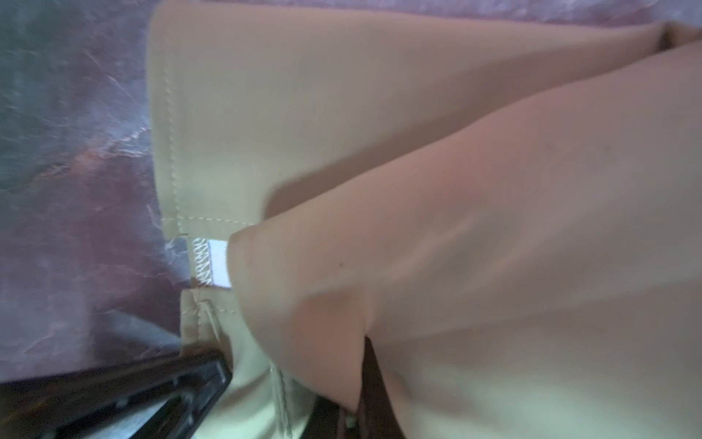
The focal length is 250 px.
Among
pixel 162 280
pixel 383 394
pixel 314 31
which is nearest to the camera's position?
pixel 383 394

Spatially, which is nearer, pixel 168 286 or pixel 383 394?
pixel 383 394

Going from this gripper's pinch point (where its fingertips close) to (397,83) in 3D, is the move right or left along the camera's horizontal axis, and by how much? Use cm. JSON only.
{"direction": "right", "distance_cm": 2.0}

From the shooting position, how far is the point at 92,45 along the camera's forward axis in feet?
0.356

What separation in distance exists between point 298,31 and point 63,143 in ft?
0.380

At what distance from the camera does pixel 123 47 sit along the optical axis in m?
0.108

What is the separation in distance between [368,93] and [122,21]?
11.3cm

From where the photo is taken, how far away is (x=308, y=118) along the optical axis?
0.091 meters

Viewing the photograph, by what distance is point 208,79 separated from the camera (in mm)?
97

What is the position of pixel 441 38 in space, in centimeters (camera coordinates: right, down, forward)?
(3.6, -6.2, 9.3)

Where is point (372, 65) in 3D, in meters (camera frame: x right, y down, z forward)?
(0.010, -0.051, 0.091)

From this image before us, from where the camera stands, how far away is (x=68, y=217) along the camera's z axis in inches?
4.37

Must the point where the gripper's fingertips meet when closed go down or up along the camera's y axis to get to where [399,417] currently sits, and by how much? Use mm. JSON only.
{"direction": "down", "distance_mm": 32}

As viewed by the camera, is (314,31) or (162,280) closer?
(314,31)

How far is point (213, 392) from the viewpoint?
9.8 centimetres

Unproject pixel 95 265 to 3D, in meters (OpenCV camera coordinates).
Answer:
(-0.114, 0.022, 0.111)

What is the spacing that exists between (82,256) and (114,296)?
0.073 feet

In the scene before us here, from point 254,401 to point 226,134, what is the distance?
0.105 metres

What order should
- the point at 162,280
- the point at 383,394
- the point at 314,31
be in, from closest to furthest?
1. the point at 383,394
2. the point at 314,31
3. the point at 162,280

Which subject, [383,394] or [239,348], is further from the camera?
[239,348]

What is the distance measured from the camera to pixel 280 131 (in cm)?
9.2

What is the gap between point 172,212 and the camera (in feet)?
0.350

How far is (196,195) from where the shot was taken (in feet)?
0.339

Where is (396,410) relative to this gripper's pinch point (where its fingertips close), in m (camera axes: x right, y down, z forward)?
(0.023, 0.029, 0.012)

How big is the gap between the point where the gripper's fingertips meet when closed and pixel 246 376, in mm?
46

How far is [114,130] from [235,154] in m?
0.062
